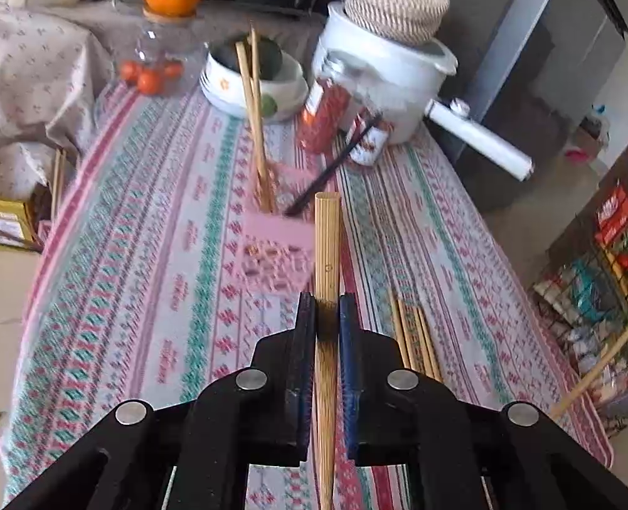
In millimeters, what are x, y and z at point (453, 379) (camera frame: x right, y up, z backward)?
(139, -129, -361)

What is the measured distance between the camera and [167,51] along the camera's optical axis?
0.492 metres

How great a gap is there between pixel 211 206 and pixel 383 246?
0.211 meters

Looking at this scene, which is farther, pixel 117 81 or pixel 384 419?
pixel 117 81

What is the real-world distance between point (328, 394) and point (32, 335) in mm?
267

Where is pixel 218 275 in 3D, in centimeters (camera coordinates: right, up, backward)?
(-9.1, -2.1, -36.5)

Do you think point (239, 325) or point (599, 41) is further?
point (599, 41)

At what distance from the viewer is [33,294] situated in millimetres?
279

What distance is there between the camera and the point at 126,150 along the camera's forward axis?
1.397ft

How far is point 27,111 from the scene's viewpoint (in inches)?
19.69

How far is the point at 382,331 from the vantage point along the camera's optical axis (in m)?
0.380

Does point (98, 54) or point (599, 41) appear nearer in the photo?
point (98, 54)

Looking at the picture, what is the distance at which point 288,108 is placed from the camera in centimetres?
54.1

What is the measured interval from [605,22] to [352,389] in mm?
1167

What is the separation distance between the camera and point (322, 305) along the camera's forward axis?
120mm

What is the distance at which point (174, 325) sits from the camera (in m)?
0.314

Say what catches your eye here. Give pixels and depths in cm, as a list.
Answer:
- table (154,289): 33.0 cm
- white pot (387,76): 51.6 cm
- pink perforated holder (277,252): 32.7 cm
- bamboo chopstick (326,252): 12.8 cm
- bowl (280,89): 50.6 cm

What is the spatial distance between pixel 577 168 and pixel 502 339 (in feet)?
7.880
